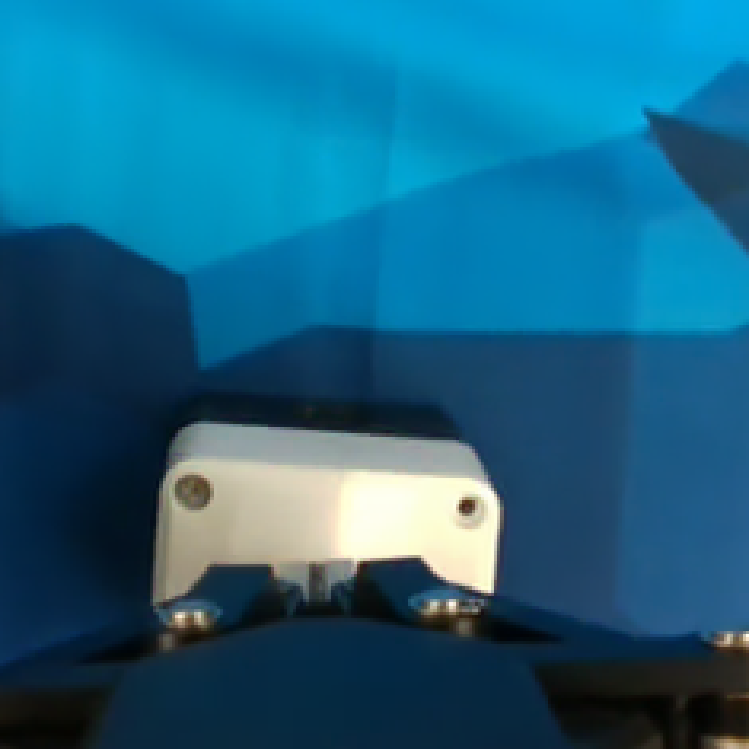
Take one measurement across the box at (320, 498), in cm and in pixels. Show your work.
True size ≈ 6.9 cm
Endpoints: (160, 498), (498, 498)
Size in pixels = 498 − 160 = 338 px
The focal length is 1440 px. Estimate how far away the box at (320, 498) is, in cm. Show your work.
Depth = focal length × true size / size in pixels = 1440 × 6.9 / 338 = 29.4 cm
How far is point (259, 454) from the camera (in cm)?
30.0
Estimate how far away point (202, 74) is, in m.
0.350
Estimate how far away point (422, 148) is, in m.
0.355
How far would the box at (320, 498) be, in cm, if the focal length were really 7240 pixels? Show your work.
Depth = focal length × true size / size in pixels = 7240 × 6.9 / 338 = 147.8 cm
